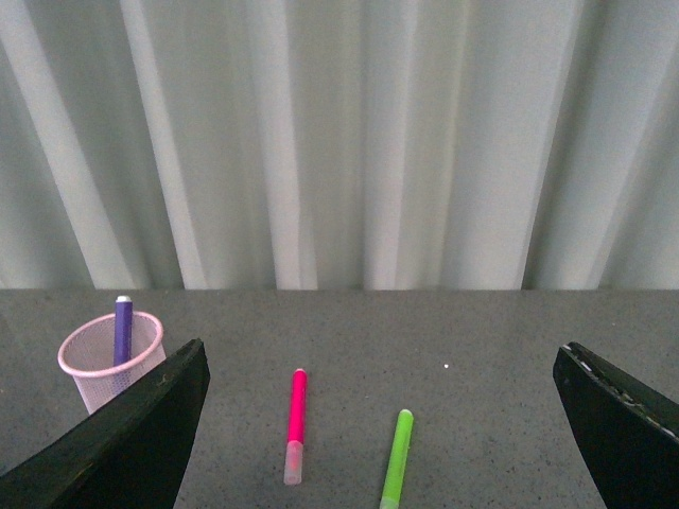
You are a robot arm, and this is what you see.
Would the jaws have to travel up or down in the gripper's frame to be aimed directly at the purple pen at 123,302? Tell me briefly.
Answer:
Go down.
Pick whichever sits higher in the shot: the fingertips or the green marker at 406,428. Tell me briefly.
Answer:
In the shot, the fingertips appear higher than the green marker at 406,428.
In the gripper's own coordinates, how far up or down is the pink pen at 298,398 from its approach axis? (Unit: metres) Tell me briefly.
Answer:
You'd move 0.277 metres down.
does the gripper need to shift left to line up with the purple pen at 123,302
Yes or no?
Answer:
yes
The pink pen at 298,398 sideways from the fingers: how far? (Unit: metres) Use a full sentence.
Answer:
Taken left-right from the claw, the pink pen at 298,398 is located 0.052 metres to the left.
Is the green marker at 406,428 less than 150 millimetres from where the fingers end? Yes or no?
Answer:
no
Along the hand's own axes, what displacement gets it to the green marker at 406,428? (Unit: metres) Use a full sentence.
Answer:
You'd move 0.057 metres to the right, 0.280 metres down and 0.198 metres forward.
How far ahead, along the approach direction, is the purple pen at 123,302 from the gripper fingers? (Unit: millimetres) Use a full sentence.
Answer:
Along the gripper's pointing direction, the purple pen at 123,302 lies ahead of the fingertips by 265 millimetres.
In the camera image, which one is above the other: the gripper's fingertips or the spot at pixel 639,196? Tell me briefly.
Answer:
The spot at pixel 639,196 appears above the gripper's fingertips in the camera image.
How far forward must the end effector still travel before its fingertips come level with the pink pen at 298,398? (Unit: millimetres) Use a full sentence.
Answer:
The fingertips would come level with the pink pen at 298,398 after a forward move of 234 millimetres.
